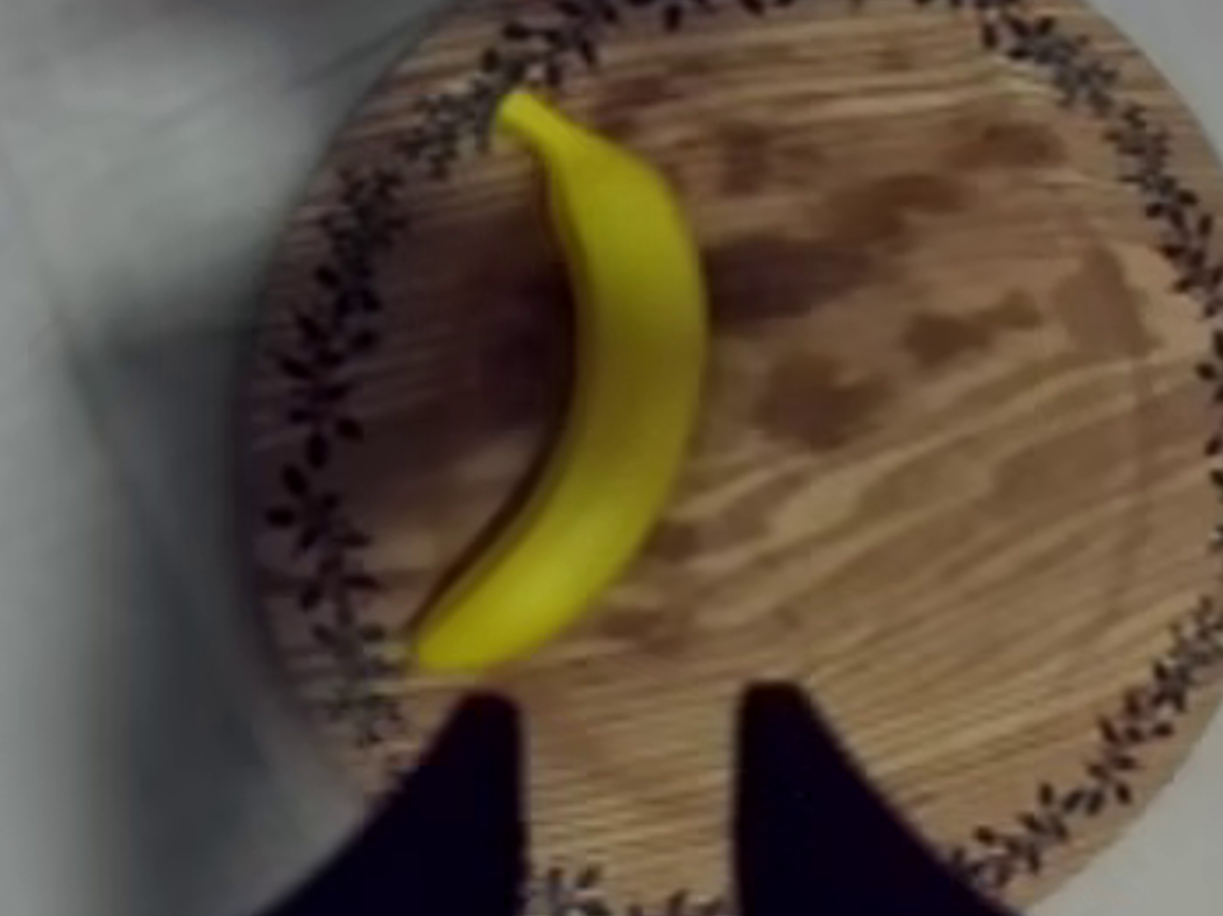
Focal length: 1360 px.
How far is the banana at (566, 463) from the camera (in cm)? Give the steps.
Physical size ≈ 12.6 cm
Edges: (537, 648), (616, 147)
Size in pixels = sqrt((616 - 537)^2 + (648 - 147)^2) = 507 px
Distance from the camera = focal length * physical size / size in pixels = 1360 * 12.6 / 507 = 33.8 cm
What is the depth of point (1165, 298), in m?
0.39
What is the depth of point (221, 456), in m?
0.34
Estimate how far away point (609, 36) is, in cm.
34.8
